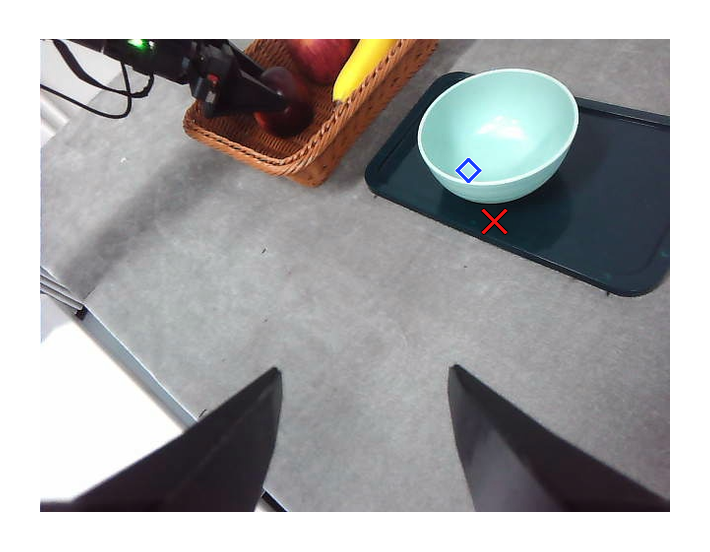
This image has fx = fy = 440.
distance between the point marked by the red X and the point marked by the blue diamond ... 59 mm
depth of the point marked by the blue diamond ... 400 mm
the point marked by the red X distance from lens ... 372 mm
